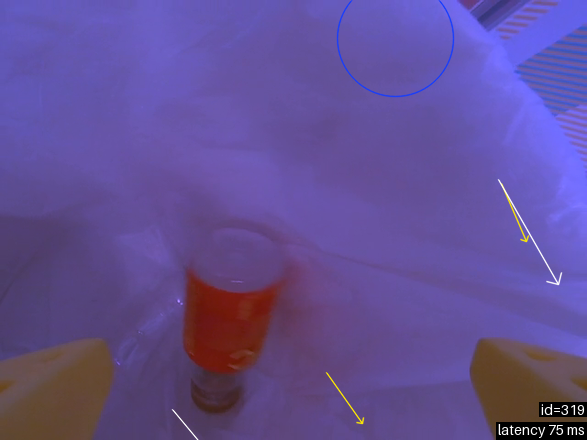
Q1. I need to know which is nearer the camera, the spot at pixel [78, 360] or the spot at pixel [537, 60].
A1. The spot at pixel [78, 360].

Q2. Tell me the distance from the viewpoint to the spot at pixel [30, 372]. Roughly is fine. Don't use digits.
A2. Seven centimetres.

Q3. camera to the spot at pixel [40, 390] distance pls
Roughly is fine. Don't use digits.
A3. Seven centimetres.

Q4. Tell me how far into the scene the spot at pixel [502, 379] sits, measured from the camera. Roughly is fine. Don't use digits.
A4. Eight centimetres.

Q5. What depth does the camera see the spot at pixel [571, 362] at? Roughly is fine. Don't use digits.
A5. Seven centimetres.

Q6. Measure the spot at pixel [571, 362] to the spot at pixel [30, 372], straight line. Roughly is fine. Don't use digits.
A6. Eleven centimetres.

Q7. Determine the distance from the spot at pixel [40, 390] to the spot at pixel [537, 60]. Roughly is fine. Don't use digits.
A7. Sixty-two centimetres.

